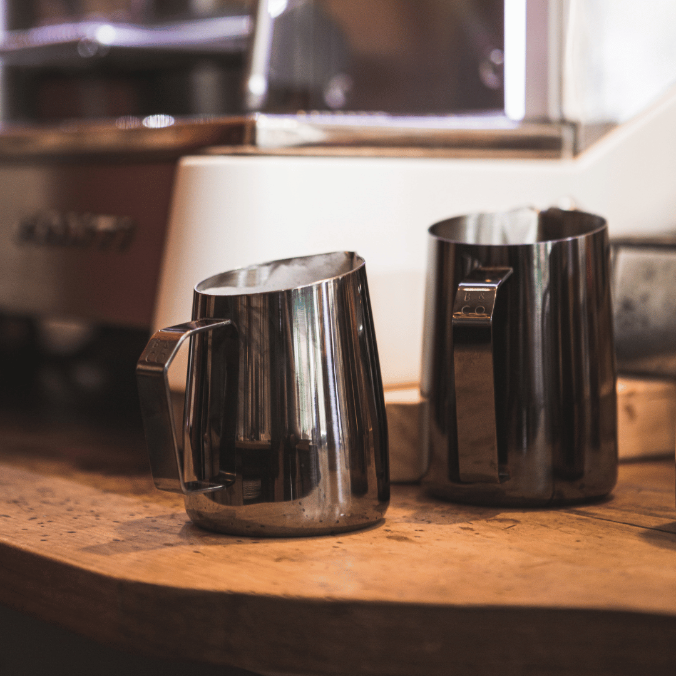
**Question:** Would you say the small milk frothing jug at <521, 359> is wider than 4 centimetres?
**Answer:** yes

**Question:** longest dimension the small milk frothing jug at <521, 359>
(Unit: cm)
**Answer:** 12.0

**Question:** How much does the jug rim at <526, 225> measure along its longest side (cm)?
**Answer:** 8.1

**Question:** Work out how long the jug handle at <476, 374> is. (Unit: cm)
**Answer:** 8.3

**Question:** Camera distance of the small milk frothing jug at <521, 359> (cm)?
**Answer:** 54.4

